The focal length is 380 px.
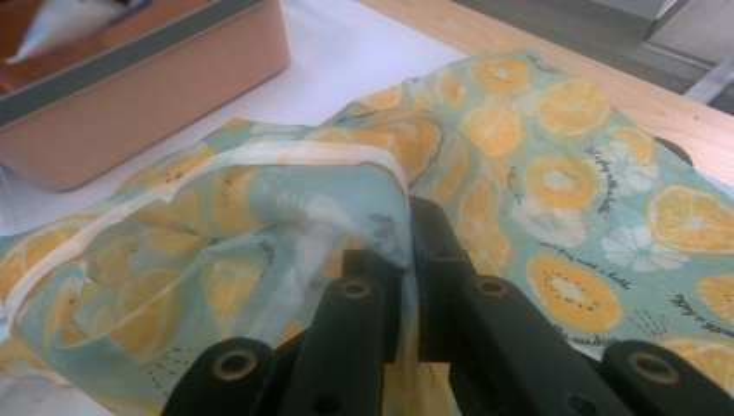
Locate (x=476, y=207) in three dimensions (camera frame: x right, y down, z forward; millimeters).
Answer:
(67, 0, 230)

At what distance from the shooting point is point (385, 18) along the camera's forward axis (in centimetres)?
41.7

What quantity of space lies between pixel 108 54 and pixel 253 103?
118 millimetres

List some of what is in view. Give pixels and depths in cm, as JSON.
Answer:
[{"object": "fruit-print bag", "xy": [539, 174], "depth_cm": 25.0}]

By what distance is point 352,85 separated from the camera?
13.92 inches

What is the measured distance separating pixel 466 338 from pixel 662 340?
0.585ft

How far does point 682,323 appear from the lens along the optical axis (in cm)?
18.7

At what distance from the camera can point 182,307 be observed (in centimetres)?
13.4

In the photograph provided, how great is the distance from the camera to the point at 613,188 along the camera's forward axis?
0.233 m

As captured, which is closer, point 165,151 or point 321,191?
point 321,191

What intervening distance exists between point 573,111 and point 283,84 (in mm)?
252

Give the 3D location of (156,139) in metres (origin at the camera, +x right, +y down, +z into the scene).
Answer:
(-0.181, -0.059, 0.323)

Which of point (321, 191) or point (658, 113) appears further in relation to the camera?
point (658, 113)

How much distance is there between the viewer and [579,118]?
261mm

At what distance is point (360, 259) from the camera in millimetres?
87

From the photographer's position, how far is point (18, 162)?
268 millimetres

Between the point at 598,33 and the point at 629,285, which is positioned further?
the point at 598,33

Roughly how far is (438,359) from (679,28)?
2.021m
